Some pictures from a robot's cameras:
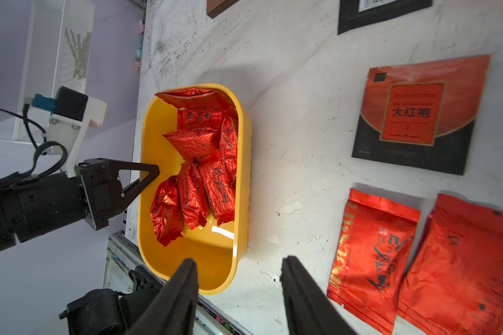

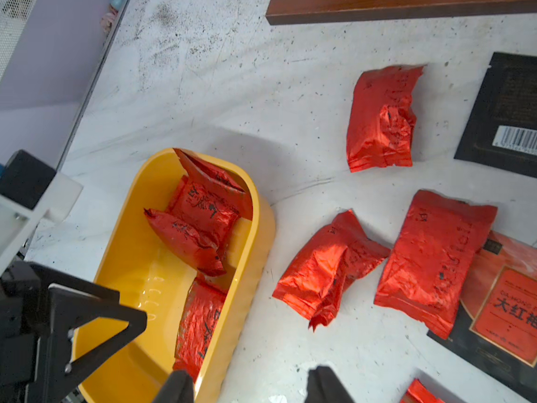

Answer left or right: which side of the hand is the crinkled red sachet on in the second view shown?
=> right
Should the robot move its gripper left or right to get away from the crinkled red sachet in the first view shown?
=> right
